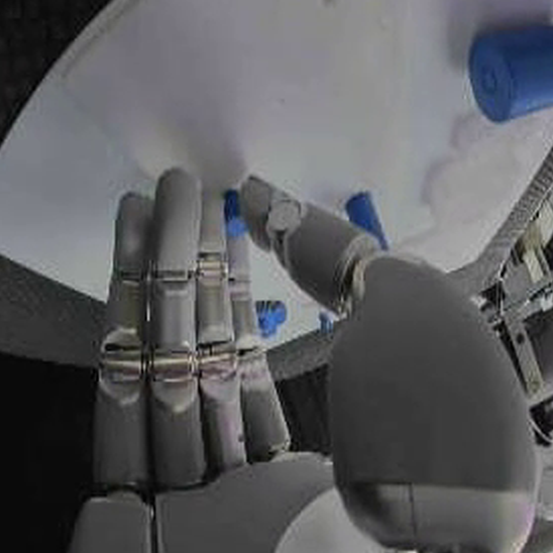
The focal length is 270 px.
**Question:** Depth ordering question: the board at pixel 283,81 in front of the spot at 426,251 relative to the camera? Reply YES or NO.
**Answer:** YES

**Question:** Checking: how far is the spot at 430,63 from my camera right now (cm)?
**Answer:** 9.5 cm

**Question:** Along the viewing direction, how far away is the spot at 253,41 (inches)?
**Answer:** 3.0 in

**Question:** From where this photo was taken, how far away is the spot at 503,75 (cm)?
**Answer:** 7.7 cm

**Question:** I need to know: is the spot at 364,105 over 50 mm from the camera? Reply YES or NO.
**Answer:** YES

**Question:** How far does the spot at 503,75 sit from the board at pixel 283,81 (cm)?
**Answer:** 9.1 cm

